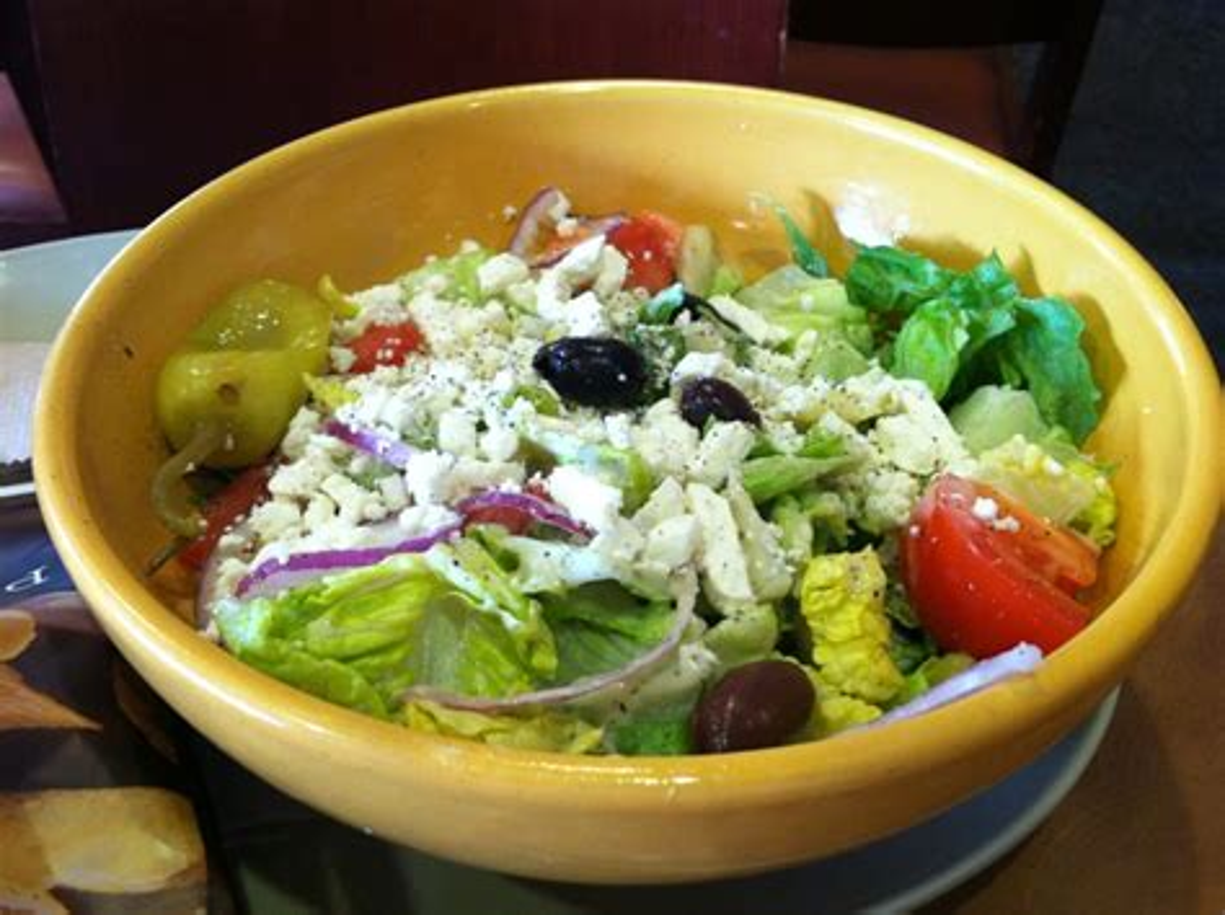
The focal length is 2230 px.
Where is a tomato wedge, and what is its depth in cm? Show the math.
Location: (993, 572)
Edge pixels: (908, 525), (1086, 621)
Span in the image = √((1086 − 908)² + (621 − 525)²) = 202 px
Physical span ≈ 4.2 cm
Depth = focal length × physical span / span in the image = 2230 × 4.2 / 202 = 46.4 cm
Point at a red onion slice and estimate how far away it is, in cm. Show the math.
Location: (575, 686)
Edge pixels: (407, 701), (683, 637)
Span in the image = √((683 − 407)² + (701 − 637)²) = 283 px
Physical span ≈ 5.5 cm
Depth = focal length × physical span / span in the image = 2230 × 5.5 / 283 = 43.3 cm
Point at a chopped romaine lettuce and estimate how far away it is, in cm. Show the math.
Location: (396, 631)
Edge pixels: (220, 634), (546, 626)
Span in the image = √((546 − 220)² + (634 − 626)²) = 326 px
Physical span ≈ 6.4 cm
Depth = focal length × physical span / span in the image = 2230 × 6.4 / 326 = 43.8 cm
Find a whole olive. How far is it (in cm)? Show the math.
Location: (753, 706)
Edge pixels: (693, 735), (810, 683)
Span in the image = √((810 − 693)² + (735 − 683)²) = 128 px
Physical span ≈ 2.4 cm
Depth = focal length × physical span / span in the image = 2230 × 2.4 / 128 = 41.8 cm
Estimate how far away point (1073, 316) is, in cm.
51.5
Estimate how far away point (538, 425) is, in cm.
48.6
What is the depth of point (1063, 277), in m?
0.536
